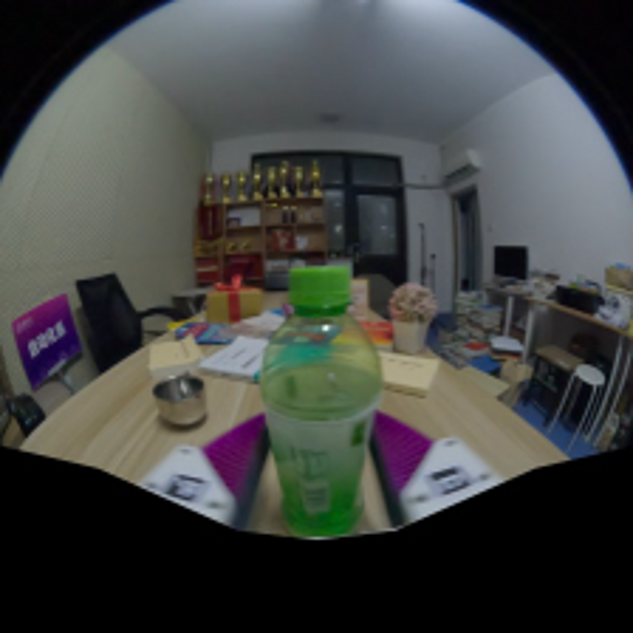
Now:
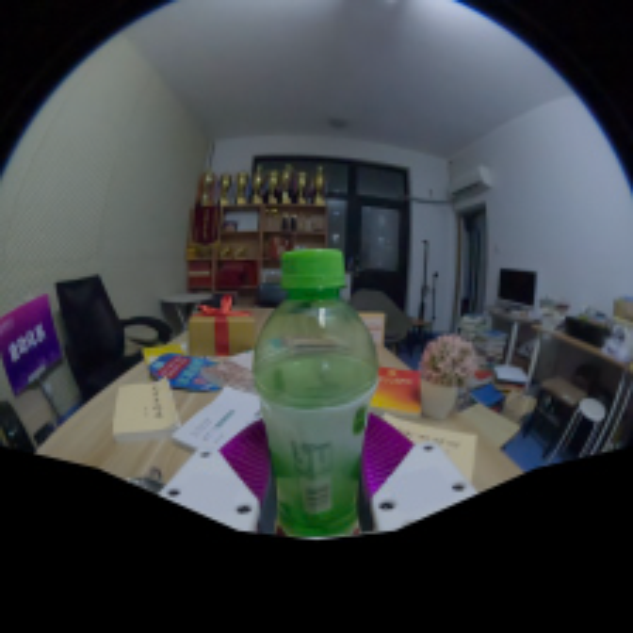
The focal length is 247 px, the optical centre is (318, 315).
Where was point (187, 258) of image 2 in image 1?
[195, 255]
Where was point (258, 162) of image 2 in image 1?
[256, 160]
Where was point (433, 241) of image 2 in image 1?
[429, 224]
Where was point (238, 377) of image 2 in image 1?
[248, 330]
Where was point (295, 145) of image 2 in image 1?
[290, 141]
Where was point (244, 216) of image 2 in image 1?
[246, 211]
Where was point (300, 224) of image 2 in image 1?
[300, 216]
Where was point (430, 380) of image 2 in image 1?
[396, 318]
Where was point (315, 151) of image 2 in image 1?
[309, 145]
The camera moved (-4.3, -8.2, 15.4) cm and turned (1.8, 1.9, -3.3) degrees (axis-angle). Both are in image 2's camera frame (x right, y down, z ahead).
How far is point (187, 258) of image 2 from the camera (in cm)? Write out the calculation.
In image 1: (195, 255)
Lens distortion: too large to triangulate
Estimated depth ≈ 276.9 cm
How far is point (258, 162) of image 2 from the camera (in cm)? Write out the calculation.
In image 1: (256, 160)
Lens distortion: too large to triangulate
Estimated depth ≈ 289.9 cm
